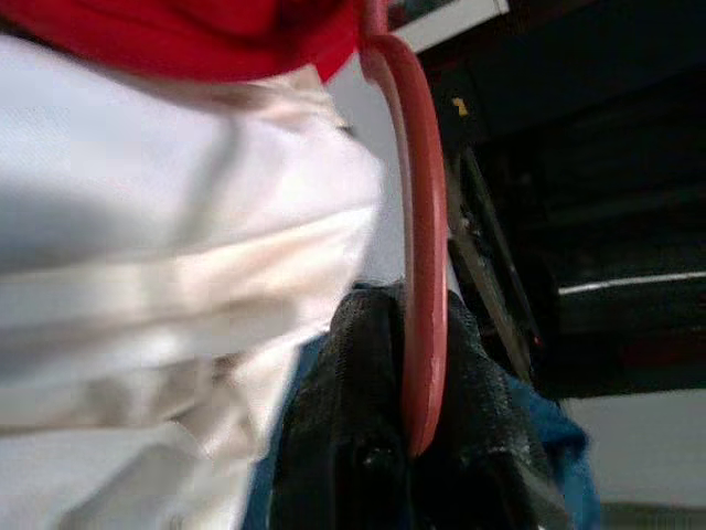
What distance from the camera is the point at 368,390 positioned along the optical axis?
0.207ft

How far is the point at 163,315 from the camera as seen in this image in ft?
0.448

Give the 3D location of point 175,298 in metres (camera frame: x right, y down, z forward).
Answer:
(-0.056, 0.012, 0.140)

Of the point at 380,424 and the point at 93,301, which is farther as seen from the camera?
the point at 93,301

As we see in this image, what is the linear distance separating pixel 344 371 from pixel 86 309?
0.086 meters

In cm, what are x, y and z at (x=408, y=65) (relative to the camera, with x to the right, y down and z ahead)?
(0.9, -3.0, 6.9)

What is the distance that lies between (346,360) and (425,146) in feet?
0.110

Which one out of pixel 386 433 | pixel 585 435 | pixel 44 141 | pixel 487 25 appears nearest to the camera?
pixel 386 433

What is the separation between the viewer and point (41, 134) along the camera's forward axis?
0.316 feet

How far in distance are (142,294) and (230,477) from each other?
3.33 inches

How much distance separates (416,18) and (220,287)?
100.0 centimetres

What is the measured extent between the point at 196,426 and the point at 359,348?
116 mm

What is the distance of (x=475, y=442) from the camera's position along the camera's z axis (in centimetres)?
5.7

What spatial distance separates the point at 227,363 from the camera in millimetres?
179

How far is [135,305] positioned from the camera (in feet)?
0.422

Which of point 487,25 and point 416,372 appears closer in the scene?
point 416,372

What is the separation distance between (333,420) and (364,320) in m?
0.020

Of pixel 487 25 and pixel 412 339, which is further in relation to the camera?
pixel 487 25

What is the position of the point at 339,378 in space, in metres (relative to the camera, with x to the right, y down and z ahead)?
(-0.002, 0.017, 0.065)

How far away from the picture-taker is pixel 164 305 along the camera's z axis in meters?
0.137

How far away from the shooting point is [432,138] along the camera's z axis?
0.203 ft

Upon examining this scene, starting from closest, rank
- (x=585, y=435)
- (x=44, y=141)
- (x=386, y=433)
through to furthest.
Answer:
(x=386, y=433)
(x=44, y=141)
(x=585, y=435)

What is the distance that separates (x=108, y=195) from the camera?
0.357 feet
